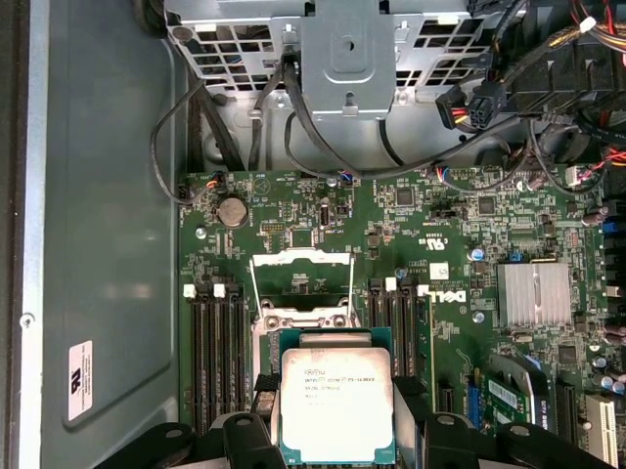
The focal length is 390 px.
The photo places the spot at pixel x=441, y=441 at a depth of 9.3 centimeters.
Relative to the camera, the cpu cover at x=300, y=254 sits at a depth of 27.5 centimeters.
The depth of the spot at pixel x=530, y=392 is 19.9 centimeters.
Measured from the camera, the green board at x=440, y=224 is 27.5 centimeters away.
